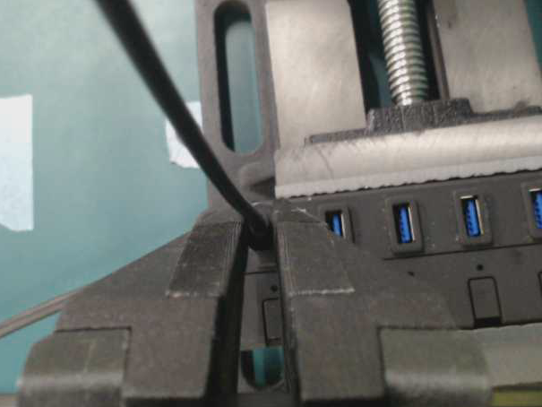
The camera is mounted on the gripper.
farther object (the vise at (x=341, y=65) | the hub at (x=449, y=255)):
vise
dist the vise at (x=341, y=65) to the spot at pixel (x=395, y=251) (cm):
8
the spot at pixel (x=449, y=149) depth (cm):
19
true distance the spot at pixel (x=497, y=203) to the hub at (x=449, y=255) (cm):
2
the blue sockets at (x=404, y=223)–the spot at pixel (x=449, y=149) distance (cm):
3
